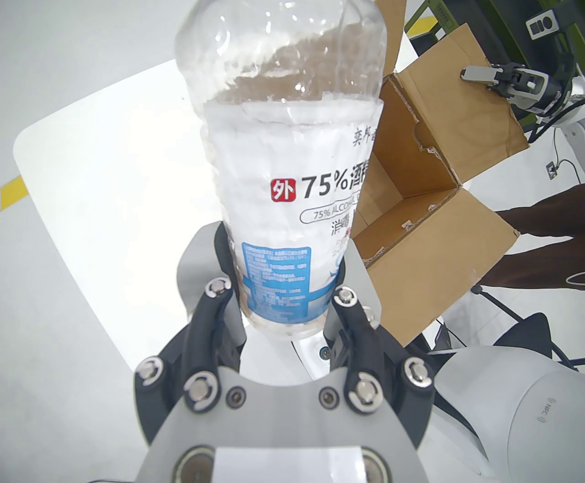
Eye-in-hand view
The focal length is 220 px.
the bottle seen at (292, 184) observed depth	69 millimetres
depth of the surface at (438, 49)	321 millimetres
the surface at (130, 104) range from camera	437 millimetres
